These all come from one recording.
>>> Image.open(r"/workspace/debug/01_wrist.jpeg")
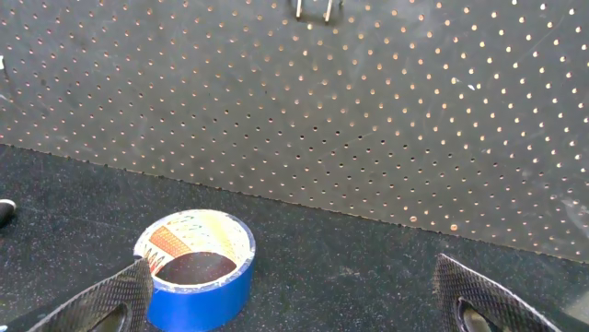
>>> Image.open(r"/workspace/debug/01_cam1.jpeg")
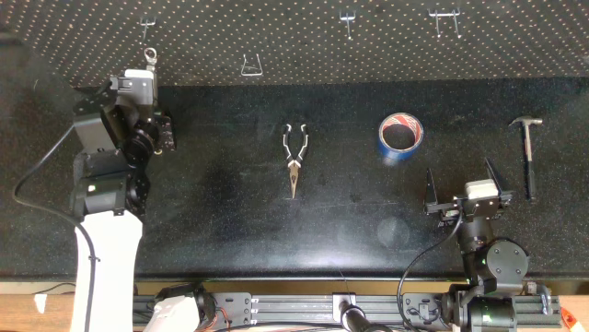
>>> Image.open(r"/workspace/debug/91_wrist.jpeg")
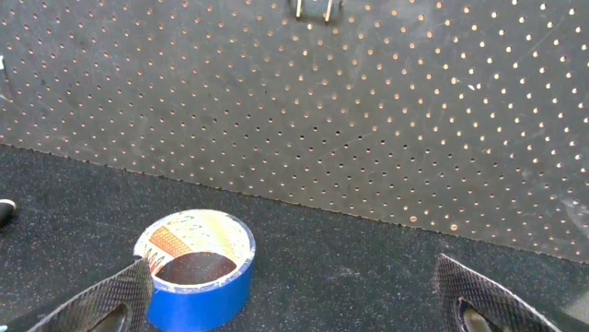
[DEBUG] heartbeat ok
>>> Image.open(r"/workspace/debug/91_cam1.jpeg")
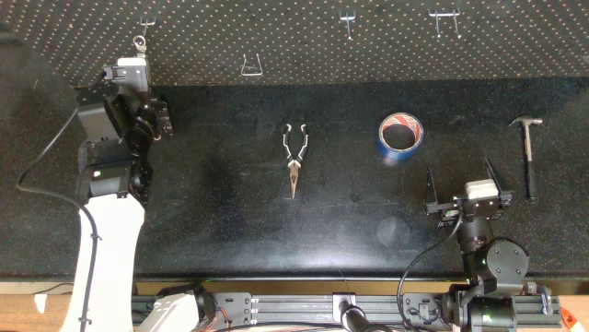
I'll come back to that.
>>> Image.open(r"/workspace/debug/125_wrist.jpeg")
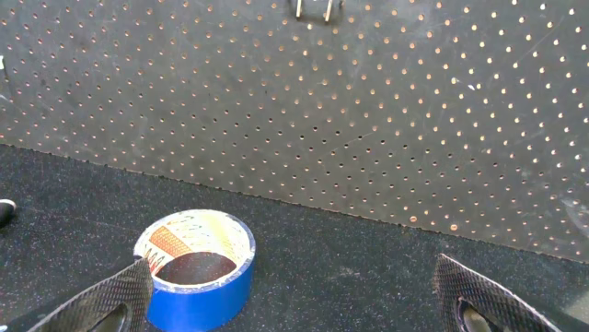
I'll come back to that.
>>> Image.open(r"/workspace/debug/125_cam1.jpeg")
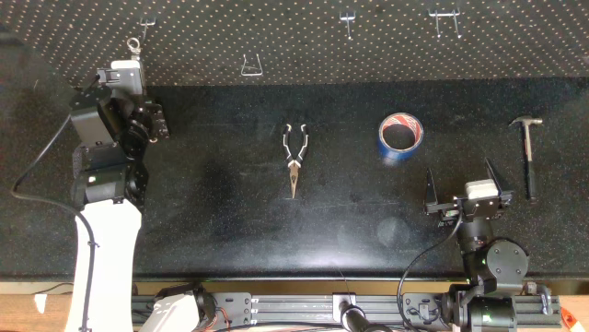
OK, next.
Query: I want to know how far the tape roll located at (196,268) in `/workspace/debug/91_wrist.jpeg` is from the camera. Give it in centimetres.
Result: 28.0
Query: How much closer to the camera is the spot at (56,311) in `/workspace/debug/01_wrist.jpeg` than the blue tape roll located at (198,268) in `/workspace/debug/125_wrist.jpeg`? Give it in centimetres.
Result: 21.6
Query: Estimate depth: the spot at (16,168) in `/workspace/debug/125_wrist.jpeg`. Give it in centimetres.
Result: 36.1
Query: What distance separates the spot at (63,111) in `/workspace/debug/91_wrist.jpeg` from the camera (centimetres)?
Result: 36.9
